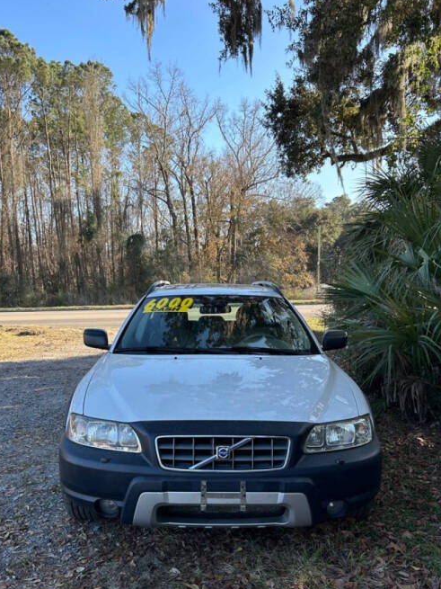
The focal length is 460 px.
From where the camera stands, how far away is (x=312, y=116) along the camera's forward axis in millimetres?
10293

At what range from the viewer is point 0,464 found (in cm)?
395

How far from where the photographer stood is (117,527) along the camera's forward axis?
9.45 feet

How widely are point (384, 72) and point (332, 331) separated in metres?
7.55

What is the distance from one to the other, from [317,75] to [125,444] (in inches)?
348

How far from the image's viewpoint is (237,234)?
3146cm

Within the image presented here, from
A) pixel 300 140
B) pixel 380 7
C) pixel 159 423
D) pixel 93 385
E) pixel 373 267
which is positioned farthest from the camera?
pixel 300 140

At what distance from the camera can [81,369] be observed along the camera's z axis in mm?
8202

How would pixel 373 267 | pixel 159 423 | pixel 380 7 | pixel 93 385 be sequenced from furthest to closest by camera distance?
pixel 380 7 > pixel 373 267 > pixel 93 385 > pixel 159 423

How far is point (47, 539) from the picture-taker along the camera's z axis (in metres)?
2.77

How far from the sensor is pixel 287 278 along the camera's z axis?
106 ft

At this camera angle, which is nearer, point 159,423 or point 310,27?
point 159,423

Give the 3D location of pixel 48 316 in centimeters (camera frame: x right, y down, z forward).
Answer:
(-731, 96, 1937)

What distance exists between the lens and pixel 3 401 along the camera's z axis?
20.1 ft

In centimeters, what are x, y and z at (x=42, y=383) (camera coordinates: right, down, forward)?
(-280, 140, 712)

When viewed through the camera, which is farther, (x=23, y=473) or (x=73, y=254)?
(x=73, y=254)

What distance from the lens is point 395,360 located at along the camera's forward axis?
15.2ft

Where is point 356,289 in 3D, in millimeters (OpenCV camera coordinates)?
(1465, -55, 5015)

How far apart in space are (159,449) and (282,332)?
174cm

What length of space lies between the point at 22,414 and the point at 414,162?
633cm

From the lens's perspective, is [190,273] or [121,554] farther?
[190,273]

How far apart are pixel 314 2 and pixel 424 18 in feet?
6.64

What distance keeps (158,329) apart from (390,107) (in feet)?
27.3
